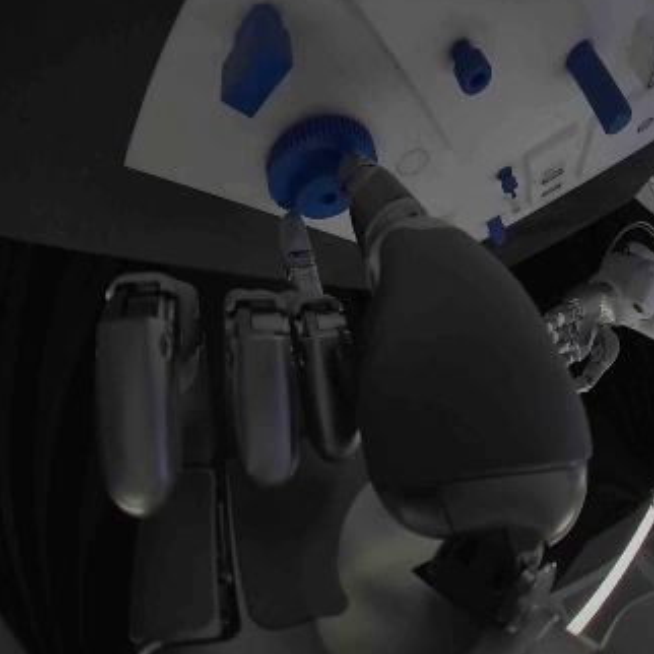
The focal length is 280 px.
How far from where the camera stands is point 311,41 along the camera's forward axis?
76 mm

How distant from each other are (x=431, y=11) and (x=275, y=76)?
0.06 meters

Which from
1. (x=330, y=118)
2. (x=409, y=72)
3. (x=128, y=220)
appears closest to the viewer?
(x=409, y=72)

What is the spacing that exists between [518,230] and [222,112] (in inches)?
16.71

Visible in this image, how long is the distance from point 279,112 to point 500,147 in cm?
15.4

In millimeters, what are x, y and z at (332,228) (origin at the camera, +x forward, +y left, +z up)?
(211, -3, 62)

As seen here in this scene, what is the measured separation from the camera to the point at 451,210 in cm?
22.6

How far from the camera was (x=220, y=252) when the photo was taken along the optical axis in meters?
0.21

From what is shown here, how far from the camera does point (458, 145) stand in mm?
125

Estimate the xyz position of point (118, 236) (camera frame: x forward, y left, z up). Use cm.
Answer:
(15.6, 14.6, 4.2)

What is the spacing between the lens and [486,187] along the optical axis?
201 millimetres

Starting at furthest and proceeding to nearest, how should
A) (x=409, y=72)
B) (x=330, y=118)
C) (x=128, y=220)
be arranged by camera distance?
(x=128, y=220)
(x=330, y=118)
(x=409, y=72)

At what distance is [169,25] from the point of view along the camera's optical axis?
0.06 m

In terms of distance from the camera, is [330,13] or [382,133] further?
[382,133]

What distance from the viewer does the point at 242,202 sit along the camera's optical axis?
15.5 centimetres

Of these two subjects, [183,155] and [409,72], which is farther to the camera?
[183,155]

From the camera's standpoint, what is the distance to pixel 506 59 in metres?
0.07

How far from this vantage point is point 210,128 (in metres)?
0.10

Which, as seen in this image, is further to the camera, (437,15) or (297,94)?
(297,94)

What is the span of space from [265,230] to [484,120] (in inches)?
6.30

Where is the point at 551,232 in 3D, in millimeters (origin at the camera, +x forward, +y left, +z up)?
(409, -446, 135)

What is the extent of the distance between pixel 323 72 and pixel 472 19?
0.199 ft

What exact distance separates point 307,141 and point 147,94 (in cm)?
7.1
